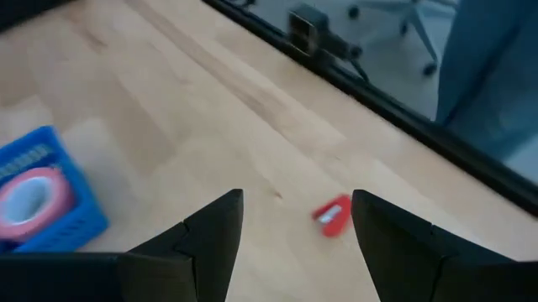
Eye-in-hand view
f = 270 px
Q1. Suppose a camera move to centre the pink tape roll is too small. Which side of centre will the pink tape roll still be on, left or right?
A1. left

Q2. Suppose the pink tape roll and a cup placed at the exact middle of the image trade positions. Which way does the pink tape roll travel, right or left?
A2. right

